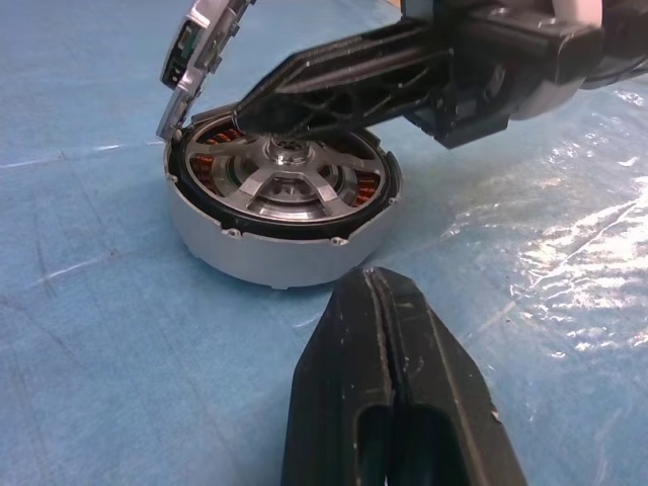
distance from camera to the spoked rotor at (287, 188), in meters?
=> 0.143 m
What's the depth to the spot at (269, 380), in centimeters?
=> 12.3 cm
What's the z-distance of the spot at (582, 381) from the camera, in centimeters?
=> 14.3 cm
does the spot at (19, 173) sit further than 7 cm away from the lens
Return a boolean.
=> true
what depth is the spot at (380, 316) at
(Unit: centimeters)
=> 7.3 cm
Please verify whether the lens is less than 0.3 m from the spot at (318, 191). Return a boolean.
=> true
